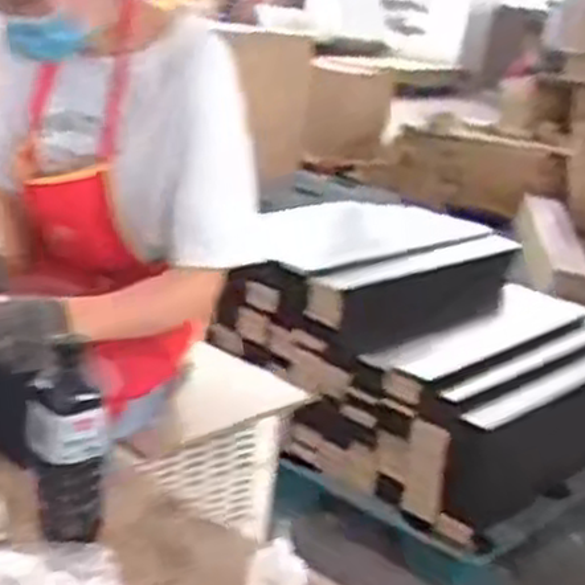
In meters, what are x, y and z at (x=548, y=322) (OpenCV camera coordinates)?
(0.716, 0.088, 2.829)

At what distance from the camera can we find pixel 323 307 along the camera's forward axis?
7.070 ft

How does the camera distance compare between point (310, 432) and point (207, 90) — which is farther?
point (310, 432)

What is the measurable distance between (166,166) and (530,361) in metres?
1.840

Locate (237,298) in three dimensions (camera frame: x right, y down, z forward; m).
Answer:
(-0.130, 0.014, 2.295)

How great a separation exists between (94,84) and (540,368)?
188.9cm

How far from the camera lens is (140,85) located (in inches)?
49.55

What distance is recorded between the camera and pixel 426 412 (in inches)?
83.36

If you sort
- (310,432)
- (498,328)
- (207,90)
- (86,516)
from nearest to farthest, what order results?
(86,516), (207,90), (310,432), (498,328)

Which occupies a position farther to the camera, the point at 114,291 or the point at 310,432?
the point at 310,432

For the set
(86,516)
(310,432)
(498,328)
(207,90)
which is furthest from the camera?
(498,328)

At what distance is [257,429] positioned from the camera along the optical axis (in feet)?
5.334

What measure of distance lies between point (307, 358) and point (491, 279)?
89.6 centimetres

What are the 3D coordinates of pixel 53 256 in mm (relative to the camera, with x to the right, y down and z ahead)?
(-332, -51, 1338)

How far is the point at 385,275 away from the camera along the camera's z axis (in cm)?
294.2

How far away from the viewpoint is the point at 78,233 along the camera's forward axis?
1318 mm

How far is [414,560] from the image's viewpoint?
2153 millimetres

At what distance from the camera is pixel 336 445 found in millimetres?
2188

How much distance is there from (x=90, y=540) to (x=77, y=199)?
566 mm

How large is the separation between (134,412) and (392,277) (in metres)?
1.661

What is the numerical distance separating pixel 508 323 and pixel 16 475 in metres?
2.161

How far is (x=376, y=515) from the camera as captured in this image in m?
2.182

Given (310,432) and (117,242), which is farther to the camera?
(310,432)
